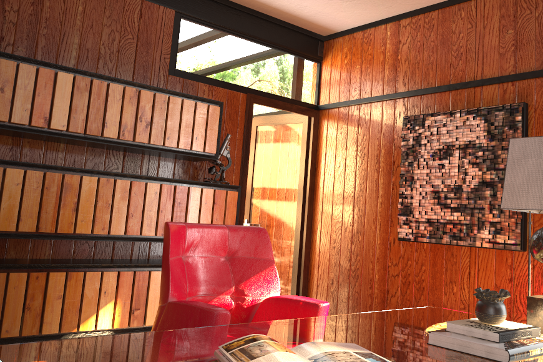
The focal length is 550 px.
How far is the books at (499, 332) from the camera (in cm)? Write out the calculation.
Edge pixels: (446, 329), (541, 332)
Real size ≈ 31.1 cm
Size in the image = √((541 - 446)² + (332 - 329)²) = 95 px
Distance from the camera = focal length × real size / size in the image = 550 × 31.1 / 95 = 180.1 cm
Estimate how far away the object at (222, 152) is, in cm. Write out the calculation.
Edge pixels: (228, 133), (221, 183)
Real size ≈ 34.1 cm
Size in the image = √((228 - 221)² + (183 - 133)²) = 50 px
Distance from the camera = focal length × real size / size in the image = 550 × 34.1 / 50 = 375.1 cm
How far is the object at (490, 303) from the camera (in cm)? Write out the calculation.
Edge pixels: (492, 290), (492, 324)
Real size ≈ 11.2 cm
Size in the image = 324 - 290 = 34 px
Distance from the camera = focal length × real size / size in the image = 550 × 11.2 / 34 = 181.2 cm
